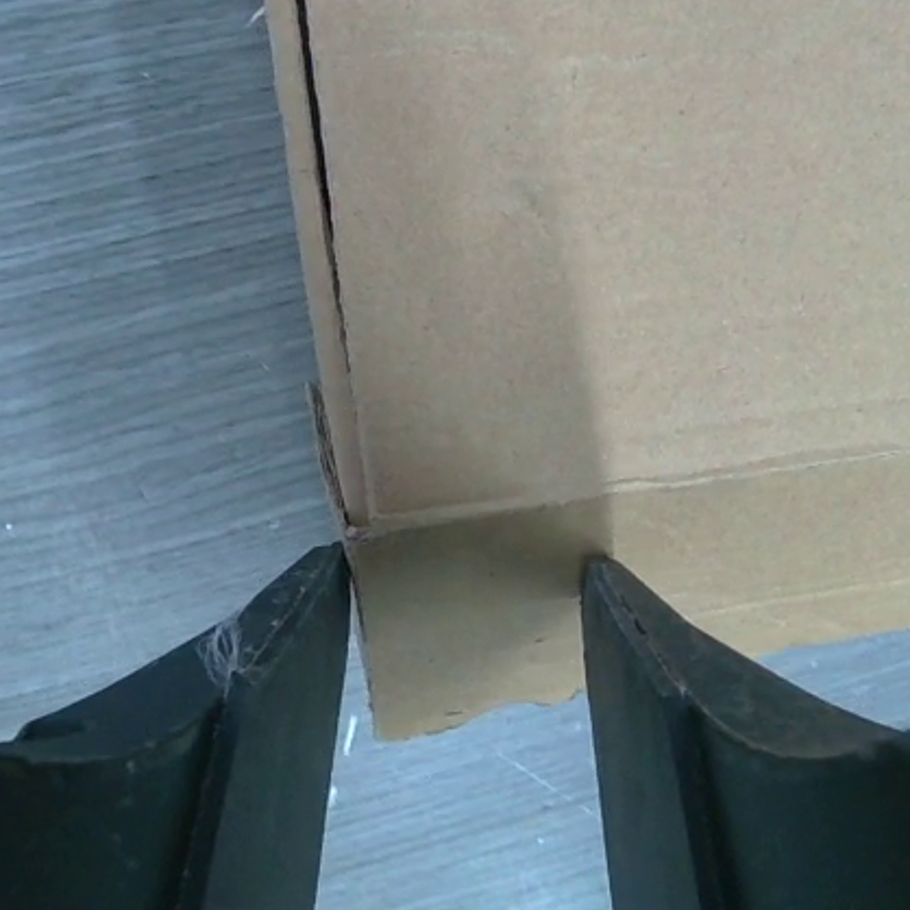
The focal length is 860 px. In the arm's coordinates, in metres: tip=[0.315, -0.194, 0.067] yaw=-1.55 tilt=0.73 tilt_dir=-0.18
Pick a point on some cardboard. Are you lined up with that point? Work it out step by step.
Cardboard: at (739, 262)
Going straight down, the gripper lands at: (458, 560)
Gap right in the picture ~ 0.048 m
Gap up in the picture ~ 0.052 m
Picture right, in the arm's axes = (cos(yaw), sin(yaw)) = (cos(-1.55), sin(-1.55)) = (0.021, -1.000)
Picture up, in the arm's axes = (-sin(yaw), cos(yaw)) = (1.000, 0.021)
Move = gap right * picture right + gap up * picture up = 0.048 * (0.021, -1.000) + 0.052 * (1.000, 0.021) = (0.053, -0.047) m
Goal = tip + move = (0.315, -0.194) + (0.053, -0.047) = (0.368, -0.241) m
Distance to move = sqrt(0.053**2 + (-0.047)**2) = 0.071 m
Lined up (within 0.02 m)? 0.071 >= 0.02, so no
